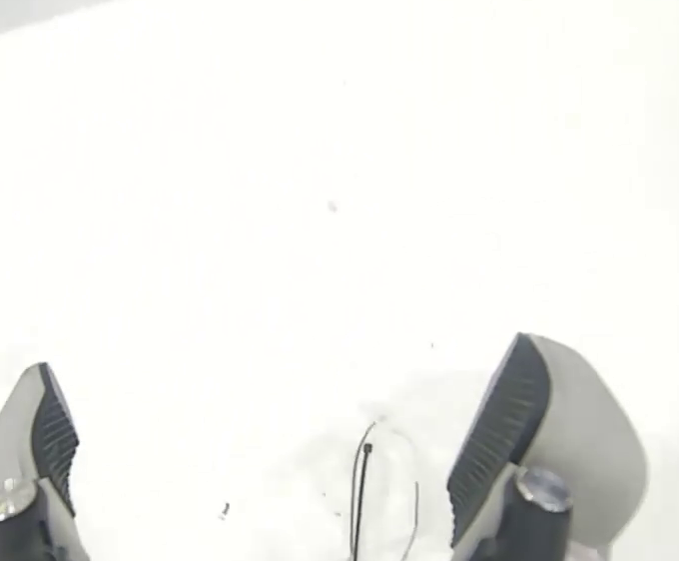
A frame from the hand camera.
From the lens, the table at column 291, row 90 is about 12.6 inches away.
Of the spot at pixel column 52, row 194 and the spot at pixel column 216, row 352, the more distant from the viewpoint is the spot at pixel column 52, row 194.
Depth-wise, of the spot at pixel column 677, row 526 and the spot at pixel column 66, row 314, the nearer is the spot at pixel column 677, row 526.
